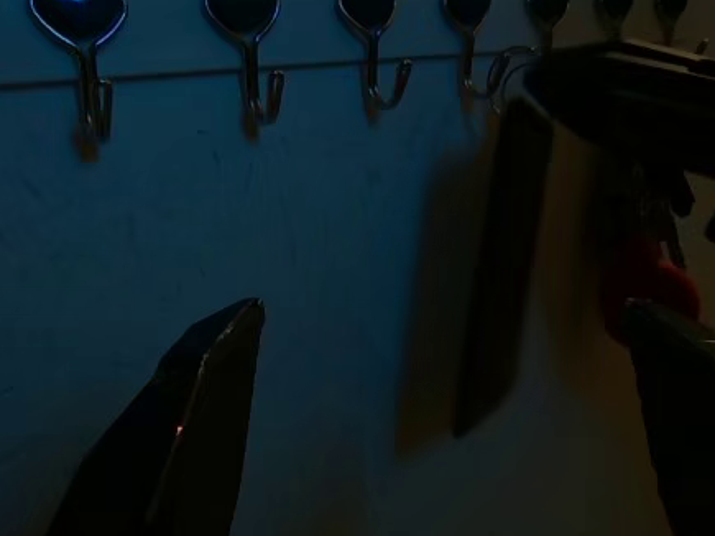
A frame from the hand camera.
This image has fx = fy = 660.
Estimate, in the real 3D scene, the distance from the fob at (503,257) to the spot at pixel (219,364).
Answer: about 6.3 inches
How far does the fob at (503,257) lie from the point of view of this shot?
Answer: about 9.1 inches
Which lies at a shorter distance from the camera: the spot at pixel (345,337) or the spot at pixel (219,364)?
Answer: the spot at pixel (219,364)
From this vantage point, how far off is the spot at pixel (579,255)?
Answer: about 10.6 inches
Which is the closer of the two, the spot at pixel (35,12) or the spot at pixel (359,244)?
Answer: the spot at pixel (35,12)
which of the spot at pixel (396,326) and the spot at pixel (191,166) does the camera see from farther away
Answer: the spot at pixel (396,326)
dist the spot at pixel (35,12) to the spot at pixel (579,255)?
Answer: about 8.3 inches
